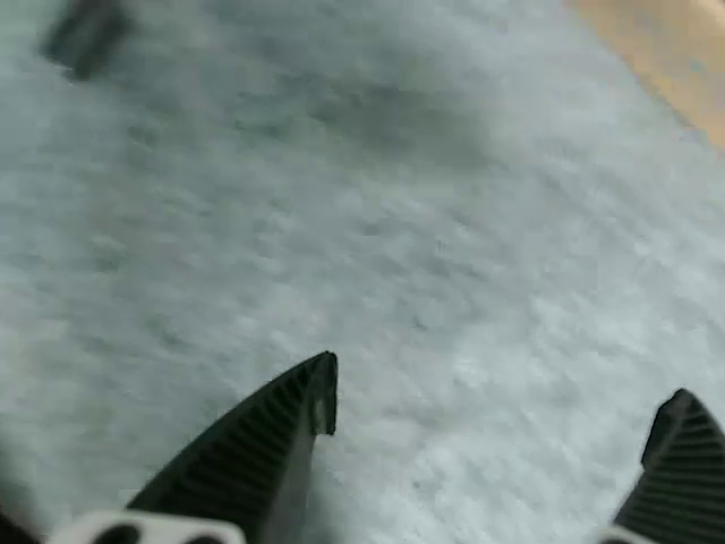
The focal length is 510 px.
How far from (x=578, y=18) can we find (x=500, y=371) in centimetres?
14.6

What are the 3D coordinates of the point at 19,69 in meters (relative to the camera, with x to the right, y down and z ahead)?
(-0.138, -0.078, 0.197)

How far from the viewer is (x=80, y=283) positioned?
20.3 cm

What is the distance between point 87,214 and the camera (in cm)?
20.2

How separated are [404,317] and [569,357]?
0.232 ft

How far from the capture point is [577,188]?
21.0cm

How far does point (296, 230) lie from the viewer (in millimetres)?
206

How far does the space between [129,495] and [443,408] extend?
0.13m

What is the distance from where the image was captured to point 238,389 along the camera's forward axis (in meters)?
0.21

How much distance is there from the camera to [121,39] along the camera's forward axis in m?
0.20

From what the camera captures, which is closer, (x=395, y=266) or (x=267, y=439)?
(x=267, y=439)

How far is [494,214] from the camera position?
0.21 metres

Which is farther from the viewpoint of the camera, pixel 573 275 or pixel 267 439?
pixel 573 275

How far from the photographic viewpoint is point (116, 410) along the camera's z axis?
0.21 m

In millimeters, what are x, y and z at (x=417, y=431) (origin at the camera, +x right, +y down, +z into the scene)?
(17, 66, 213)

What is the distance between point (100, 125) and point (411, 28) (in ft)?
0.42

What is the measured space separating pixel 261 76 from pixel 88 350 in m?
0.13

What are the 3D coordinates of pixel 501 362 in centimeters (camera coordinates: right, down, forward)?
(5.2, 3.7, 21.3)

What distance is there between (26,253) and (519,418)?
0.21 m

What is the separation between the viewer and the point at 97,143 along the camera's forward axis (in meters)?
0.20
